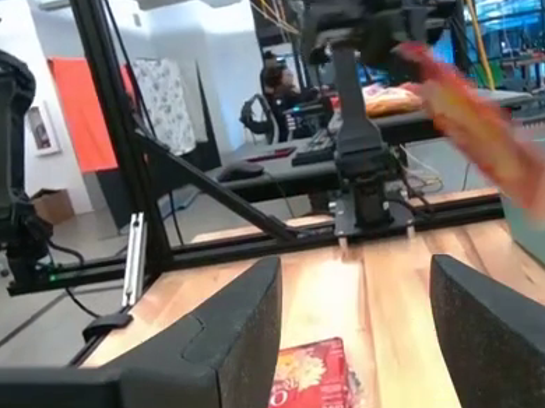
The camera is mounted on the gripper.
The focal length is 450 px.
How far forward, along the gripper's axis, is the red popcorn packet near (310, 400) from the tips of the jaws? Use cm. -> 19.6 centimetres.
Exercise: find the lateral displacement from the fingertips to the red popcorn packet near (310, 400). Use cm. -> Left: 1.6 centimetres.
